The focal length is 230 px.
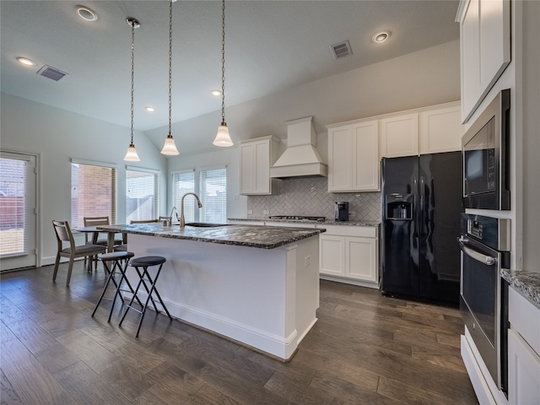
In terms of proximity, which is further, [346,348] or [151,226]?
[151,226]

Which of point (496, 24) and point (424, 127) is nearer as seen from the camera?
point (496, 24)

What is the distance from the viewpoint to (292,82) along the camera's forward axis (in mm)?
3490

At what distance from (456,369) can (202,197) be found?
216 inches

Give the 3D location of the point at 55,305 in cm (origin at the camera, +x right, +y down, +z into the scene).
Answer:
(-248, 118, 268)

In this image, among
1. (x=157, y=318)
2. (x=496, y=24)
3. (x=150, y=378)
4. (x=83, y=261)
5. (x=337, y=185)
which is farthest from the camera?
(x=83, y=261)

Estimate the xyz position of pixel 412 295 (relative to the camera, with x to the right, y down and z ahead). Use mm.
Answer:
(1743, 1143, 2838)

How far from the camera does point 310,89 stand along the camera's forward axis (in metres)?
3.58

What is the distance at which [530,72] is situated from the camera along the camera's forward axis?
940 mm

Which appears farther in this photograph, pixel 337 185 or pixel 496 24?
pixel 337 185

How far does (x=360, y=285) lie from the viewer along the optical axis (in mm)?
3361

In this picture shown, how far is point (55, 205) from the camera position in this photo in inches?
175

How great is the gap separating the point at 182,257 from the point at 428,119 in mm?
3593

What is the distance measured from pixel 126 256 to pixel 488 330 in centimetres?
289

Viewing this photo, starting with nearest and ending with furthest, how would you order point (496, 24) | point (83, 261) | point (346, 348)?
1. point (496, 24)
2. point (346, 348)
3. point (83, 261)

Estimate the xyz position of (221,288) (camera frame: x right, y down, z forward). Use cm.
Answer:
(-44, 78, 209)

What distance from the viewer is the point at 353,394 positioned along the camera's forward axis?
4.67 feet

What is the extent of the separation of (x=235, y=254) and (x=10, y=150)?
475 centimetres

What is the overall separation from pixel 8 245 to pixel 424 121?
691 centimetres

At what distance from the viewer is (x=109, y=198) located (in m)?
5.30

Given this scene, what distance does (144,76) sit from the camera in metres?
3.38

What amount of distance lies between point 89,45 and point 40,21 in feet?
1.38

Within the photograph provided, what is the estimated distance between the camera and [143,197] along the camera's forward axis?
605 centimetres
